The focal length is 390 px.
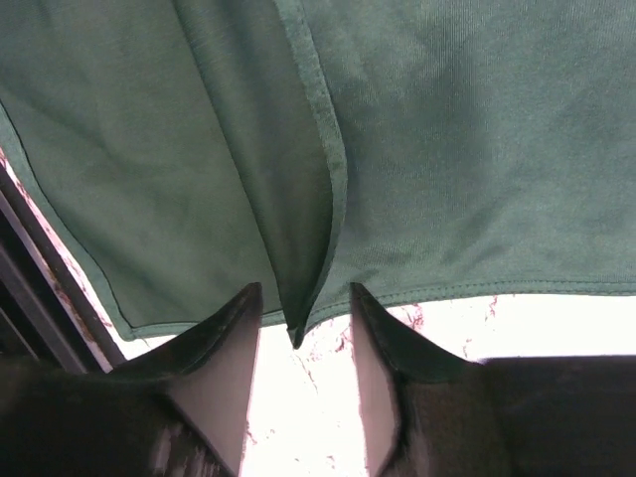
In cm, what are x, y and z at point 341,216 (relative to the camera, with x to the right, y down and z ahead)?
(0.9, -1.0, 16.4)

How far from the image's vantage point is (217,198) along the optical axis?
0.17 meters

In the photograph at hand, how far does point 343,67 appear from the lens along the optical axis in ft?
0.46

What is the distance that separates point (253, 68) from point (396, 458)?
0.426 feet

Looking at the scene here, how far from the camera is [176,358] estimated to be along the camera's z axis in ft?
0.26

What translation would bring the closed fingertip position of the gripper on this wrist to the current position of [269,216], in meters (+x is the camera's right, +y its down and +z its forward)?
(-0.015, -0.030, 0.016)

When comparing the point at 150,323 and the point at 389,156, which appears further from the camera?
the point at 150,323

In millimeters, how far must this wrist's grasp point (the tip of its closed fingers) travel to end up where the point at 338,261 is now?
34

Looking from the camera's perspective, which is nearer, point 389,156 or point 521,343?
point 389,156

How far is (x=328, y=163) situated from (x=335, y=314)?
0.08 metres

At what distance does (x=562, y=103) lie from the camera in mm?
142

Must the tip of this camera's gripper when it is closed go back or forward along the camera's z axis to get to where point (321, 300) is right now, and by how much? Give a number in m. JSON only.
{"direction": "forward", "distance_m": 0.041}

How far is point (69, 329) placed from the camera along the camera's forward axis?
0.677 feet

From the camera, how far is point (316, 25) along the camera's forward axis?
13.3 cm

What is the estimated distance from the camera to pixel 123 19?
13.5cm

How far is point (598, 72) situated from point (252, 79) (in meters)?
0.12

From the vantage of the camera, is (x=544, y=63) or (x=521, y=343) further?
(x=521, y=343)

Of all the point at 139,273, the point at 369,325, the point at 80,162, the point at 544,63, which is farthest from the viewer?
the point at 139,273

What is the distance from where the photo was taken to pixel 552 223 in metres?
0.17

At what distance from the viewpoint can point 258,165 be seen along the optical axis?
158 mm

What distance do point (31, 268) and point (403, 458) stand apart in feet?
0.66

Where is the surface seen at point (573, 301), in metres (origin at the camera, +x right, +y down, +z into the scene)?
(0.121, 0.029, 0.184)

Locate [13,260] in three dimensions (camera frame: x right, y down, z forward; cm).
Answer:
(-14.8, 1.0, 18.6)

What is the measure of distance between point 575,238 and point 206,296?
0.17 m

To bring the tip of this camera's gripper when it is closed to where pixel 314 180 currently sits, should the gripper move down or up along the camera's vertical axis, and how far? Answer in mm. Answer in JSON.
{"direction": "up", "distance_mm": 44}

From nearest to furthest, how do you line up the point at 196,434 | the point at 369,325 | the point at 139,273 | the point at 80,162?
the point at 196,434, the point at 369,325, the point at 80,162, the point at 139,273

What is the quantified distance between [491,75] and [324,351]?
0.15m
